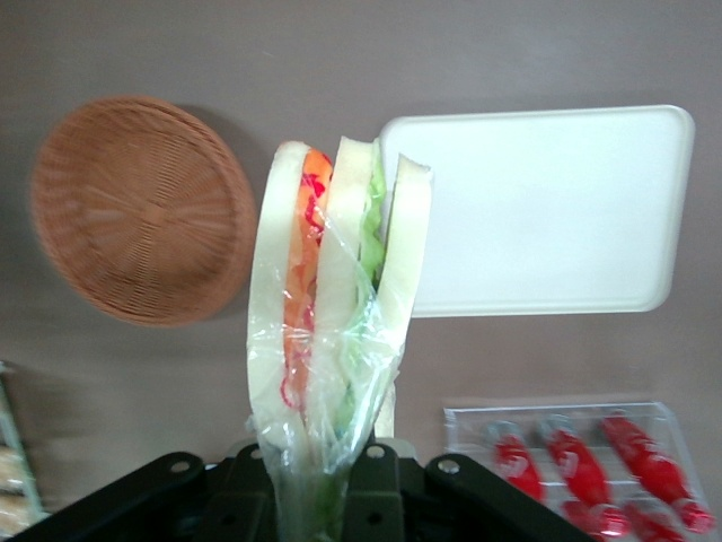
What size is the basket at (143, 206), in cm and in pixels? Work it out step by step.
True size ≈ 29.1 cm
Edges: (59, 125), (231, 297)
Size in the image = sqrt((231 - 59)^2 + (297 - 125)^2) = 243 px
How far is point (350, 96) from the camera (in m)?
0.55
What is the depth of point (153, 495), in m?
0.10
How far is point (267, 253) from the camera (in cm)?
12.2
